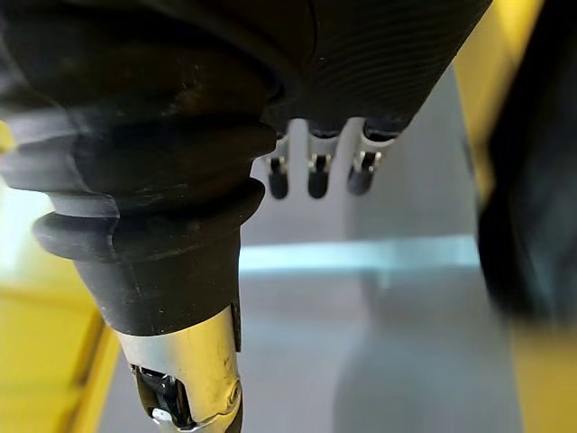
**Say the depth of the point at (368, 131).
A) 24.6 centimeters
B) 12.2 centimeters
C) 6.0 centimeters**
B)

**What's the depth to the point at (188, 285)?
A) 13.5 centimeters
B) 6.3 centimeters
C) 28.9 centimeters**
B)

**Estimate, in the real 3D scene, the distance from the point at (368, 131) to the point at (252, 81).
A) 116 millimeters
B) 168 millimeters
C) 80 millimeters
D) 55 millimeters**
C)

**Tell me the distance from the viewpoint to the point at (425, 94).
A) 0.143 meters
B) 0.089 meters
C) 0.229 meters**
B)

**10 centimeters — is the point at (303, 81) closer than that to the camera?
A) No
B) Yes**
B)

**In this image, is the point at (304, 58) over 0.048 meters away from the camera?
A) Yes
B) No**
A)

